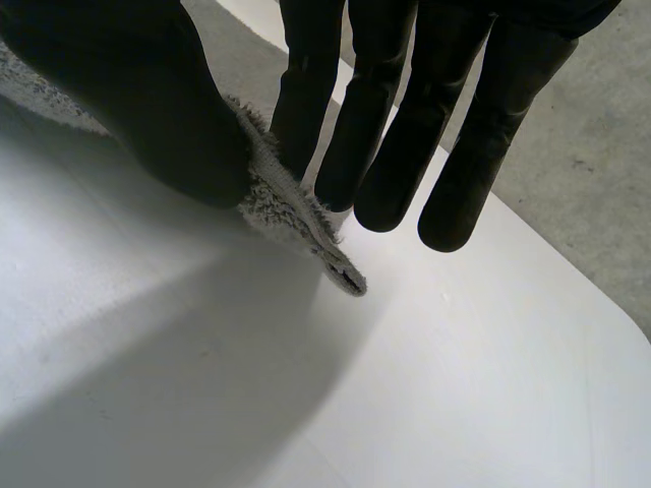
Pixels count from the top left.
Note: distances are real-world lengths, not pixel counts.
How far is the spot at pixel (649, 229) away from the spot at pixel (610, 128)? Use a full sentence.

The spot at pixel (610, 128) lies at a distance from the spot at pixel (649, 229) of about 14.8 centimetres.

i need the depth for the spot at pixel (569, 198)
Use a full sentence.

In this image, the depth of the spot at pixel (569, 198) is roughly 57.4 centimetres.

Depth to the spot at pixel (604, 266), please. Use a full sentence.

In camera coordinates, the spot at pixel (604, 266) has a depth of 57.9 centimetres.

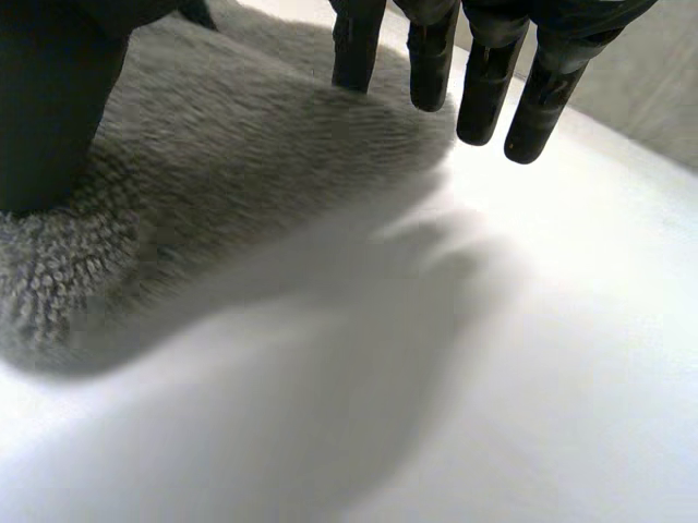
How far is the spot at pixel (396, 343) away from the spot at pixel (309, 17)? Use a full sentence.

The spot at pixel (309, 17) lies at a distance from the spot at pixel (396, 343) of about 46.3 centimetres.

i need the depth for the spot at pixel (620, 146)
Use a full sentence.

In this image, the depth of the spot at pixel (620, 146) is roughly 50.7 centimetres.

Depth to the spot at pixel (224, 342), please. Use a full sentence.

In camera coordinates, the spot at pixel (224, 342) has a depth of 21.4 centimetres.

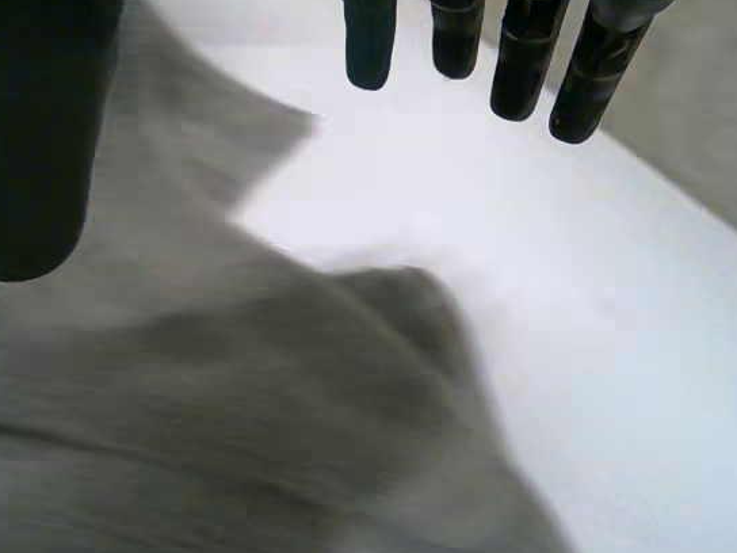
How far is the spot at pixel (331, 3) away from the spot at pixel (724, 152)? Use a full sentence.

The spot at pixel (724, 152) lies at a distance from the spot at pixel (331, 3) of about 46.9 centimetres.

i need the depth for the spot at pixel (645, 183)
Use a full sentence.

In this image, the depth of the spot at pixel (645, 183) is roughly 59.4 centimetres.

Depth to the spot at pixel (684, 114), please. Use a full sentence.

In camera coordinates, the spot at pixel (684, 114) has a depth of 60.6 centimetres.

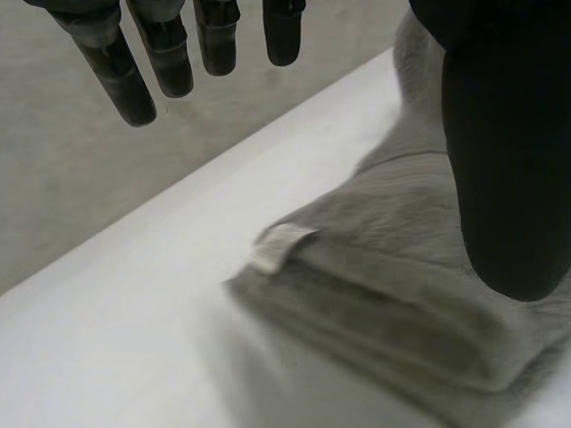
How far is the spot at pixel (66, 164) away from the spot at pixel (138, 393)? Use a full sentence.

The spot at pixel (138, 393) lies at a distance from the spot at pixel (66, 164) of about 45.5 centimetres.

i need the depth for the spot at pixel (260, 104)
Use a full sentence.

In this image, the depth of the spot at pixel (260, 104) is roughly 76.2 centimetres.

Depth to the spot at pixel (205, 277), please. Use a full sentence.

In camera coordinates, the spot at pixel (205, 277) has a depth of 40.7 centimetres.

